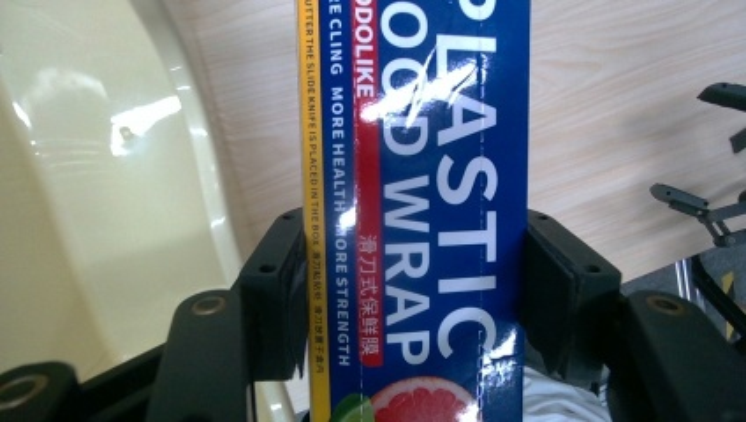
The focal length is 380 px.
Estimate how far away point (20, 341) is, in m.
0.237
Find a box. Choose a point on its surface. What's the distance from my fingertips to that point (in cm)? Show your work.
Where the fingertips would meet: pixel (407, 232), depth ≈ 11.2 cm
Box: pixel (416, 65), depth ≈ 8.3 cm
Ahead = object depth − fingertip depth = 8.3 − 11.2 = -2.9 cm
Right of the fingertips ≈ -0.1 cm
Down from the fingertips ≈ -3.8 cm
Straight-line distance = √(ahead² + right² + down²) = √((-2.9)² + (-0.1)² + (-3.8)²) = 4.8 cm
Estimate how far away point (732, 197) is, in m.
0.448
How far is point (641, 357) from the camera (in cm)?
5.8
